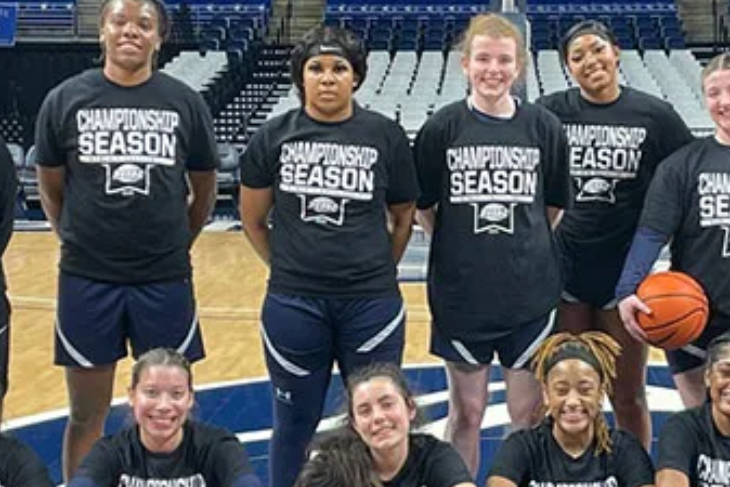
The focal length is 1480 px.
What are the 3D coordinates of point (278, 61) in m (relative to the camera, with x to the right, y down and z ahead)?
(-1.07, -2.27, 18.68)

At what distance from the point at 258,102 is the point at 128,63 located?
1358 cm

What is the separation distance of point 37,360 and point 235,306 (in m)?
1.96

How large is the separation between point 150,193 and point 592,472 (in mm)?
1433

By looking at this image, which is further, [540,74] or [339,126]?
[540,74]

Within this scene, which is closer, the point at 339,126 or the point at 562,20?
the point at 339,126

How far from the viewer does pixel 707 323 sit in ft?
12.9

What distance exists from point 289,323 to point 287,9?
1626 centimetres

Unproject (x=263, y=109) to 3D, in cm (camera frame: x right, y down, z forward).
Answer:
(-117, -155, 1734)

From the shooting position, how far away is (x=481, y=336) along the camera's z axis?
4.09 m

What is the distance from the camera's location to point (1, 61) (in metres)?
18.4

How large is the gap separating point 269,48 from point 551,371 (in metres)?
15.6

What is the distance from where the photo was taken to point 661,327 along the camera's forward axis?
3.83 meters

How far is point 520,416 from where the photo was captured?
14.0ft

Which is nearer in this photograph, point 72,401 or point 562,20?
point 72,401

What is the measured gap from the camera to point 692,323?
3.83 metres

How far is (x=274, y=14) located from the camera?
804 inches

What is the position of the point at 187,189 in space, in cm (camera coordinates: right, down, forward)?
(-51, -16, 433)

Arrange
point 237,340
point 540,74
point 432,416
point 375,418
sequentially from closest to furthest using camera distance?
point 375,418 → point 432,416 → point 237,340 → point 540,74

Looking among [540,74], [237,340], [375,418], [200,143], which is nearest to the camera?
[375,418]

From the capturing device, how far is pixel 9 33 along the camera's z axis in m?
17.6

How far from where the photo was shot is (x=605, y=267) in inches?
170

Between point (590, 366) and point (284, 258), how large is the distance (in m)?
0.93
